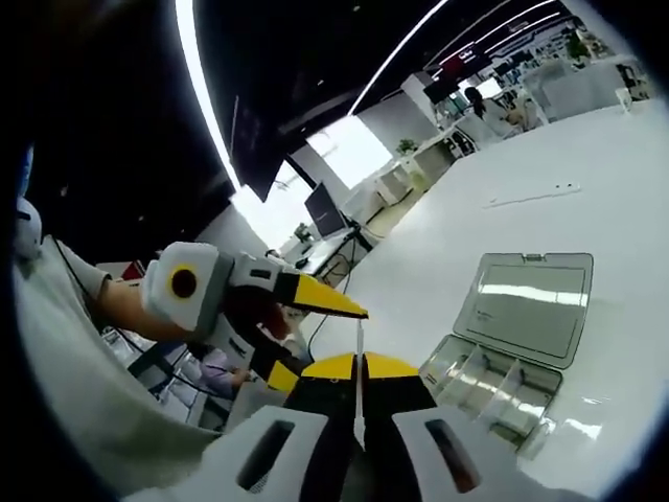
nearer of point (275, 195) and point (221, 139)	point (221, 139)
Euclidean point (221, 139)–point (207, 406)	2.65 m
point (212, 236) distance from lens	3.71 m
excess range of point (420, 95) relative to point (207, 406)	3.29 m
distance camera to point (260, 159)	0.88 m
